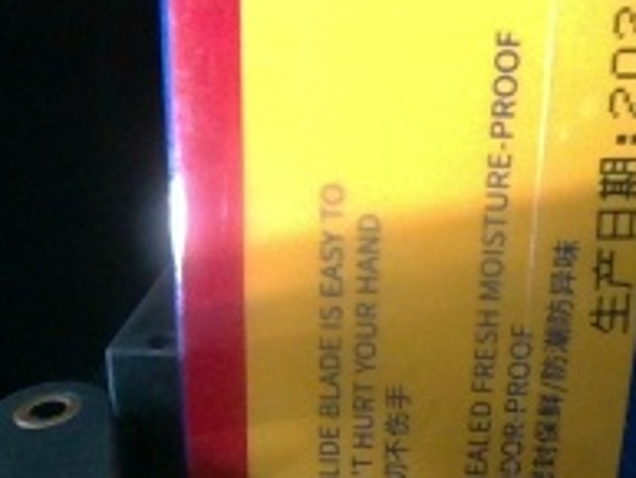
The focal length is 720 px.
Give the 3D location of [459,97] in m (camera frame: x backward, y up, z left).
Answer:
(-0.060, 0.012, -0.012)

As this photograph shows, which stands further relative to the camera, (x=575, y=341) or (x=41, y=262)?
(x=41, y=262)

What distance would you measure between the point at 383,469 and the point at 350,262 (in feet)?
0.073

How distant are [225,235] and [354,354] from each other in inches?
0.65

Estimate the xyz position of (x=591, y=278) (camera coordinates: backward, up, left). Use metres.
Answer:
(-0.064, -0.004, -0.025)

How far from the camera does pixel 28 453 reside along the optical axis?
6.7 centimetres

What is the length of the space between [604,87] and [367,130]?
0.020 metres

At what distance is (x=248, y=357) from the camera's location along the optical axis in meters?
0.069

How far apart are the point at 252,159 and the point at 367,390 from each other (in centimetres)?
2.5

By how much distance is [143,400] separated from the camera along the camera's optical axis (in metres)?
0.076

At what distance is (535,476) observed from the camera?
0.231 ft

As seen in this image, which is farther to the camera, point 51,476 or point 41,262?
point 41,262

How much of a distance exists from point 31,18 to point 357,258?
0.852 metres

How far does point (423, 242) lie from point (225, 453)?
2.9 cm

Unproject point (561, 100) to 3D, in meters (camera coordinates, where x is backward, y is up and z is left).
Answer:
(-0.060, 0.012, -0.021)

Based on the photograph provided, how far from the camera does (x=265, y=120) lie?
0.205 feet

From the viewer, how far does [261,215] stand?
0.213 ft

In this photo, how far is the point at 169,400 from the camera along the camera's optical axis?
2.98 inches

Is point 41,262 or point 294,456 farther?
point 41,262

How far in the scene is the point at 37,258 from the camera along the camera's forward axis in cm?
86.9

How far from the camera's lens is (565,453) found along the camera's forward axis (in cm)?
6.9
